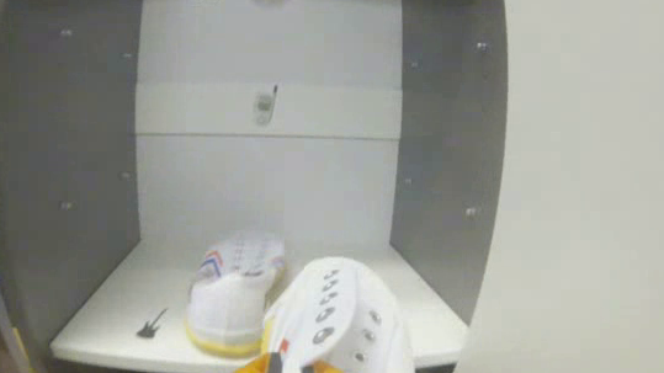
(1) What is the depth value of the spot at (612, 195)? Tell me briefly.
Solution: Roughly 160 mm.
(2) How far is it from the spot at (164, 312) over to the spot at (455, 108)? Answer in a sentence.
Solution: They're about 332 mm apart.
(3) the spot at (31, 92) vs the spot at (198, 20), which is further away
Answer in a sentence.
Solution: It would be the spot at (198, 20).
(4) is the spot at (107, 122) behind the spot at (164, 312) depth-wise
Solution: yes
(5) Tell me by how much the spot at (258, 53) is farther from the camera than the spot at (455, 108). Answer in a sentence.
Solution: The spot at (258, 53) is farther by 122 mm.
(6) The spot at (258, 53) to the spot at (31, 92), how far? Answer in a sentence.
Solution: That's roughly 306 mm.
